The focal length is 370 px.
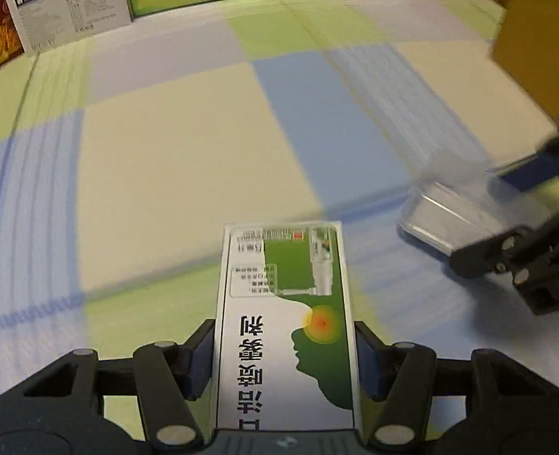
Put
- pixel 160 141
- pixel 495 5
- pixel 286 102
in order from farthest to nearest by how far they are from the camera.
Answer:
pixel 495 5 → pixel 286 102 → pixel 160 141

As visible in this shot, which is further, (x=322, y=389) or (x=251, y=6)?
(x=251, y=6)

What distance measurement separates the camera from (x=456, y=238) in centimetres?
20.6

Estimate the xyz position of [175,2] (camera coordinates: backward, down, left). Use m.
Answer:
(-0.356, -0.253, 0.118)

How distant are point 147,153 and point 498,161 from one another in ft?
0.838

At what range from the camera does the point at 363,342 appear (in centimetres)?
12.7

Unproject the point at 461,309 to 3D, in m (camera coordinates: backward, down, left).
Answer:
(-0.184, 0.044, -0.099)

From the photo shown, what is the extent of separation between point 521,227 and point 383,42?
261mm

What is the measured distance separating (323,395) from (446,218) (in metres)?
0.144

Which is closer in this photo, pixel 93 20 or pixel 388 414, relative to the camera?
pixel 388 414

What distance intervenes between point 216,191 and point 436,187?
14.1 centimetres

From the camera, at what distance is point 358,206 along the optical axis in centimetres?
22.0

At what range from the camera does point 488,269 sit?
6.48 inches

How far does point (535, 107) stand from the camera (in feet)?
0.963

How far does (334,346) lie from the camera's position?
13.3 centimetres

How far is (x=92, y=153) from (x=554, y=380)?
0.331 m

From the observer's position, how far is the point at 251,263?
0.516 feet

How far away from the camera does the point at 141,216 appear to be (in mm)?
212

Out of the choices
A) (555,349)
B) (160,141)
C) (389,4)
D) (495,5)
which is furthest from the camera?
(495,5)

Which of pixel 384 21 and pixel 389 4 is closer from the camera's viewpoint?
pixel 384 21

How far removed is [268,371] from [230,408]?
2.0 cm

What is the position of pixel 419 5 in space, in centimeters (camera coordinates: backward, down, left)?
(-39.7, -28.8, -17.8)

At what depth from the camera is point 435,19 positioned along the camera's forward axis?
37.6 cm
